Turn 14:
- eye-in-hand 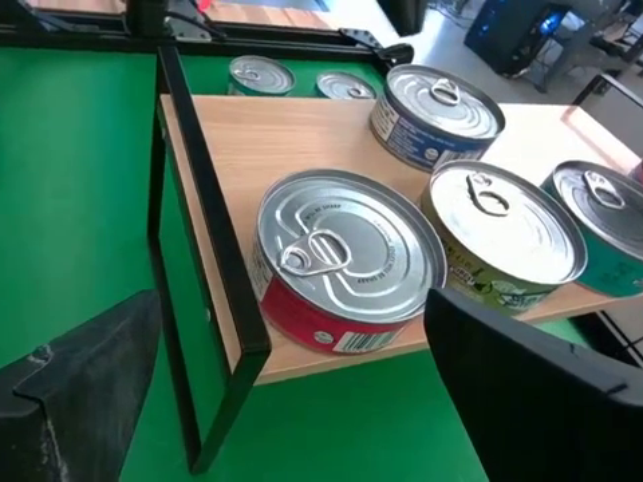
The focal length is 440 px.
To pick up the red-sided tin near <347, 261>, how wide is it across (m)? 0.081 m.
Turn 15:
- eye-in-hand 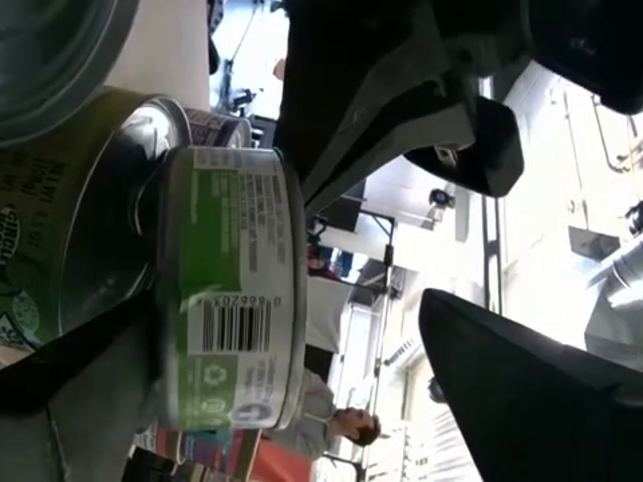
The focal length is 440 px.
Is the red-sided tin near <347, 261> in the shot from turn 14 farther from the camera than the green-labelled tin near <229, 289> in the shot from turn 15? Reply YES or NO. YES.
